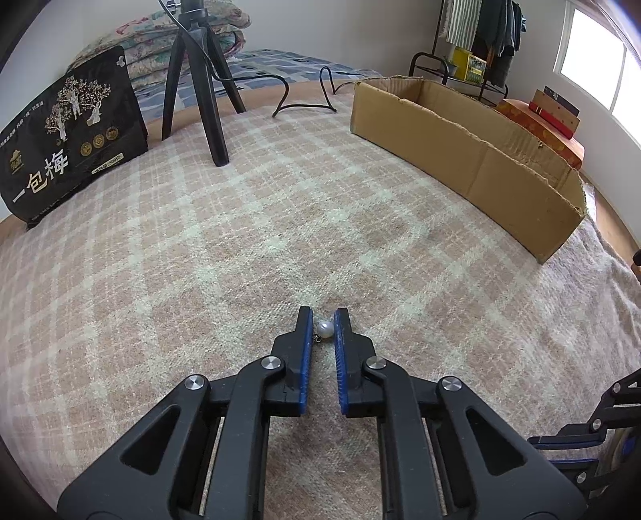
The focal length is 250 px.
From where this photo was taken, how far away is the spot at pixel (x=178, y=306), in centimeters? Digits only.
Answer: 12
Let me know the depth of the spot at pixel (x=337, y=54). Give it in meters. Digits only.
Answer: 1.29
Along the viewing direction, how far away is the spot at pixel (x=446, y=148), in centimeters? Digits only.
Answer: 18
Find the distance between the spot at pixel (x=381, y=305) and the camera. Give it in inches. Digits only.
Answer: 5
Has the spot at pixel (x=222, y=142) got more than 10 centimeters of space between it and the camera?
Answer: yes
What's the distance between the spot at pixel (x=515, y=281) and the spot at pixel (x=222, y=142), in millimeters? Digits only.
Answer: 283
